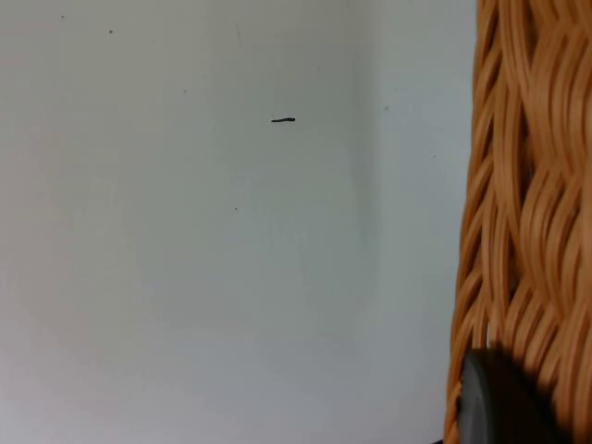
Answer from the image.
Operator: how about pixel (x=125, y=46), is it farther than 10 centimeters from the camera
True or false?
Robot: true
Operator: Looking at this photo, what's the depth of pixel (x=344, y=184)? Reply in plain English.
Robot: Close to 34.6 centimeters.
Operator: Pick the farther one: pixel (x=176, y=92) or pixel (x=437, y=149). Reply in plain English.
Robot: It's pixel (x=437, y=149).
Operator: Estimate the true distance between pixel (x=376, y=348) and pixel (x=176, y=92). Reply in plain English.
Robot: It's about 20.3 centimeters.
